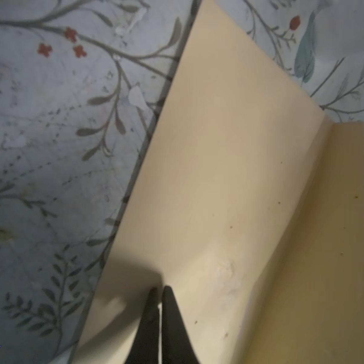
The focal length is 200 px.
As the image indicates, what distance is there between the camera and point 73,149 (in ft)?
0.231

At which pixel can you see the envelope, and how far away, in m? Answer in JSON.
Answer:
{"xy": [231, 189], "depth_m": 0.109}

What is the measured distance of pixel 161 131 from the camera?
3.37 inches

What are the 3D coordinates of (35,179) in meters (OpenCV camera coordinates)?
(-0.051, -0.001, 0.066)

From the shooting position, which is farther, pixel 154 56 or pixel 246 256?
pixel 246 256

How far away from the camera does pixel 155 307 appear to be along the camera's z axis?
0.258ft

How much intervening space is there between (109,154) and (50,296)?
2.23 inches

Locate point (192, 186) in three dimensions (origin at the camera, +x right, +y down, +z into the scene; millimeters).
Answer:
(4, 2, 97)

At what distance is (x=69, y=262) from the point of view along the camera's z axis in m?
0.076

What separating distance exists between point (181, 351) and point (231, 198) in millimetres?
67

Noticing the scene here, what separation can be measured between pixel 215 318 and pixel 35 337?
0.089 meters

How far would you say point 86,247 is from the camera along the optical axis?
78 millimetres

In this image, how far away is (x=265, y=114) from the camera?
0.112m

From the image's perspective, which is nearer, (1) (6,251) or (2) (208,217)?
(1) (6,251)

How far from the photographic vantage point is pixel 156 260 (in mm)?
94

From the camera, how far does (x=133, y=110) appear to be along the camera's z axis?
7.9 centimetres

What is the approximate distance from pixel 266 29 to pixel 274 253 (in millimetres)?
116

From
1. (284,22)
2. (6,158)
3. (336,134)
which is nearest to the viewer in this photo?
(6,158)
